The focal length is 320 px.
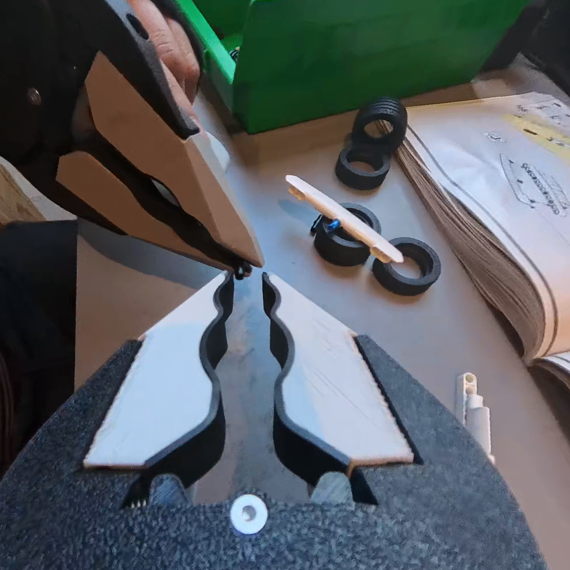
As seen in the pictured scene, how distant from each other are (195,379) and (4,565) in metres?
0.046

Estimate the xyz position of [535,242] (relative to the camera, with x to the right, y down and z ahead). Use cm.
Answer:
(15.7, -2.5, 22.5)

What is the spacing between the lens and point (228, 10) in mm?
386

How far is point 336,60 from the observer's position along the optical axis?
0.947 feet

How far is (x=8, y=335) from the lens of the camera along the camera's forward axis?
0.878ft

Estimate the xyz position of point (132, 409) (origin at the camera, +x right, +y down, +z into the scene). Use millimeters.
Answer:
(-35, 29, 68)

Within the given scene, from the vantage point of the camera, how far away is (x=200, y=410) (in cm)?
7.0

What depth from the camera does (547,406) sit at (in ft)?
0.677

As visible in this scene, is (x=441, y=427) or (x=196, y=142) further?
(x=196, y=142)

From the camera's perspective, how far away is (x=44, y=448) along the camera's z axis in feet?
0.190

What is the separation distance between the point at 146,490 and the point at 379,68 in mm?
365

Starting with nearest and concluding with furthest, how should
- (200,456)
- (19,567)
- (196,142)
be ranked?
(19,567)
(200,456)
(196,142)

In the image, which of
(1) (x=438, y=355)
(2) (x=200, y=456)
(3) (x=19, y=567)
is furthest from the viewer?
(1) (x=438, y=355)

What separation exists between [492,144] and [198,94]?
27.7cm

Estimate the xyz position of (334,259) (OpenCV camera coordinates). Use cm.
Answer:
(3.4, -1.7, 23.9)

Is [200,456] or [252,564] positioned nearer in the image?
[252,564]

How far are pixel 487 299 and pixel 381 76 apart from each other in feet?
0.745

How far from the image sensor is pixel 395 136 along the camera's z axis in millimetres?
291

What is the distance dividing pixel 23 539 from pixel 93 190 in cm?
14.0

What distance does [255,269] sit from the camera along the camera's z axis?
0.769 ft

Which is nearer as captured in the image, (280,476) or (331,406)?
(331,406)

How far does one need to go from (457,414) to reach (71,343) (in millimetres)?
323

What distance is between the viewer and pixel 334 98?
0.323 m
